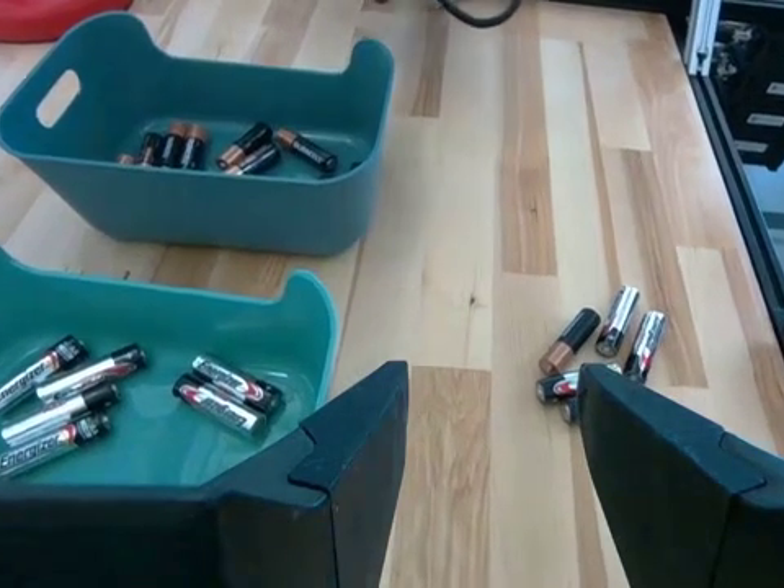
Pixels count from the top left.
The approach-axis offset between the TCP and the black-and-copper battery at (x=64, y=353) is 15.9 cm.
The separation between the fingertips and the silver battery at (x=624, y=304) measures 24.1 cm.
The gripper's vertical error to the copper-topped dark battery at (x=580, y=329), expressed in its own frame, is 6.9 cm down.
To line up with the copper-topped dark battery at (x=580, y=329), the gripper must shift right.
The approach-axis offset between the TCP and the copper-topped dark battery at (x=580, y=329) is 19.5 cm.
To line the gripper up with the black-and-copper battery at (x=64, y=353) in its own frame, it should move 21.9 cm left and 6.9 cm down.
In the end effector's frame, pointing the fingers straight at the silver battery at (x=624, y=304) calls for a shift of 9.8 cm right and 6.0 cm down.
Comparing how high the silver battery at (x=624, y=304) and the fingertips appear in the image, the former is higher.
